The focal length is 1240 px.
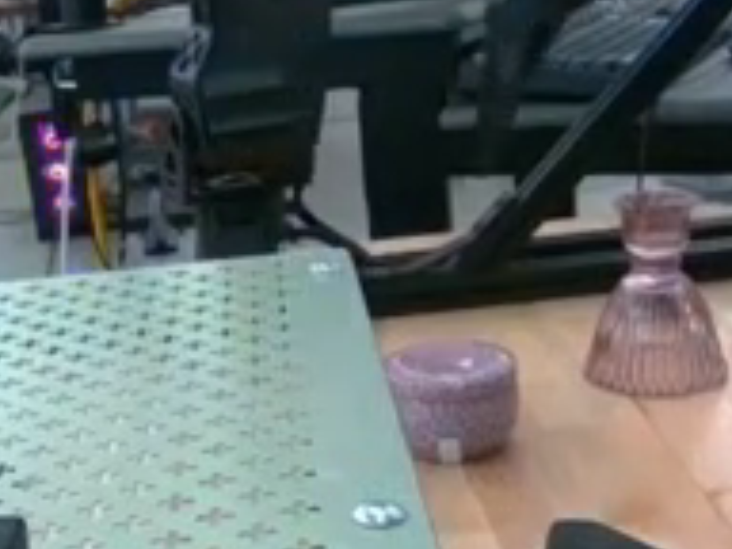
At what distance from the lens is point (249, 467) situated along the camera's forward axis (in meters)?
0.212

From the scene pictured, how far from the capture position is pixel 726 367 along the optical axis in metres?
0.584

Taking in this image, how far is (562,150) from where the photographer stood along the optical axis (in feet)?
2.310

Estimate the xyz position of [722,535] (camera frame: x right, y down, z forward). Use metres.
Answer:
(0.126, 0.095, 0.462)

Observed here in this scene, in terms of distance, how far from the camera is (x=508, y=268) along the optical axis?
71.9cm

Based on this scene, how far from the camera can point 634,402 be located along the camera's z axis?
572mm

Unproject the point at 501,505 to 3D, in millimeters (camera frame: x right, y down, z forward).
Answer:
(51, 91, 495)

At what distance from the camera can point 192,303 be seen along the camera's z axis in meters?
0.309

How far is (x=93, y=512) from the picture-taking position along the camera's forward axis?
19.9cm

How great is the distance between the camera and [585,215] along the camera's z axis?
0.728 m

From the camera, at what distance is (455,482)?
0.514 metres

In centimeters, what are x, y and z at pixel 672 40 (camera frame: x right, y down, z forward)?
(15.4, -11.9, 67.5)
